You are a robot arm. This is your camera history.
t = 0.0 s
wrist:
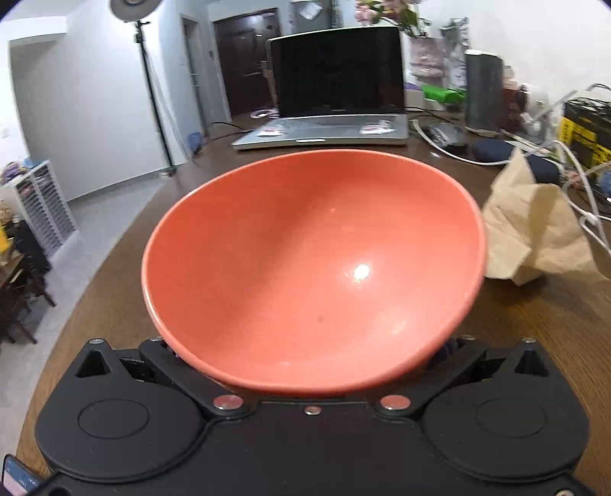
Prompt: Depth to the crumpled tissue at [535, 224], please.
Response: about 141 millimeters

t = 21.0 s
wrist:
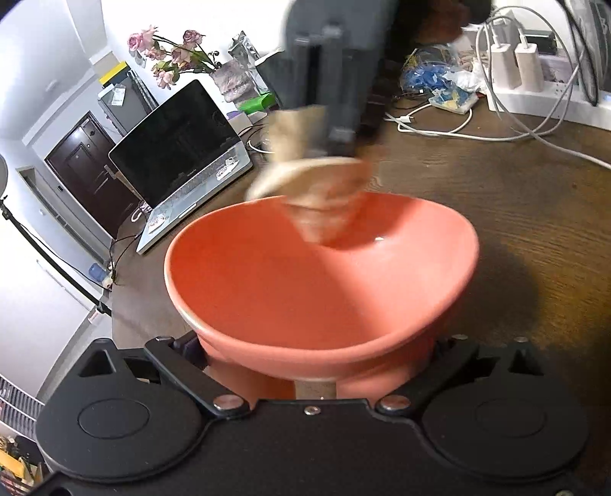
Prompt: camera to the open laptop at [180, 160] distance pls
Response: about 732 millimeters

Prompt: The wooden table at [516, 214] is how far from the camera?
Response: about 198 millimeters

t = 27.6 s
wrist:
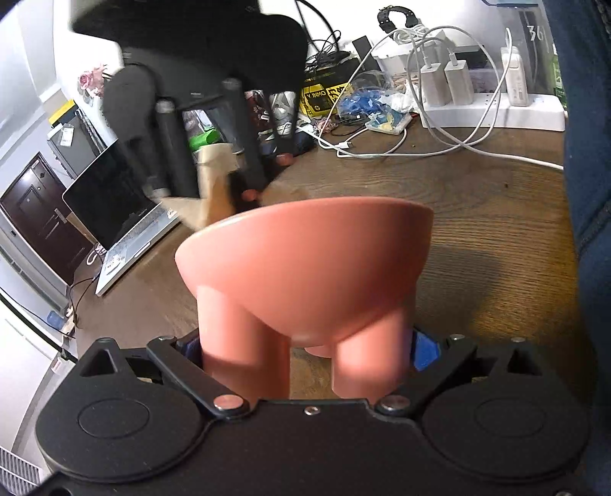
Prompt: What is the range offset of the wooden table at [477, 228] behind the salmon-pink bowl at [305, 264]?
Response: about 145 millimeters

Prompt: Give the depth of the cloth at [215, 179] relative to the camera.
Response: about 208 millimeters

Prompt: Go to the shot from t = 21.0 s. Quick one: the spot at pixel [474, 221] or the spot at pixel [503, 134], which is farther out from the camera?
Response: the spot at pixel [503, 134]

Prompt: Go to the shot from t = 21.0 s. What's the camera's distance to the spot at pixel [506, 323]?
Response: about 153 millimeters

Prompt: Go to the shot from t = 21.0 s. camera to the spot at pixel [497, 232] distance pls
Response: about 199 millimeters

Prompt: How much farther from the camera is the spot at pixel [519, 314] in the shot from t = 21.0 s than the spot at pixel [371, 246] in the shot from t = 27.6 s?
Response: 67 millimeters

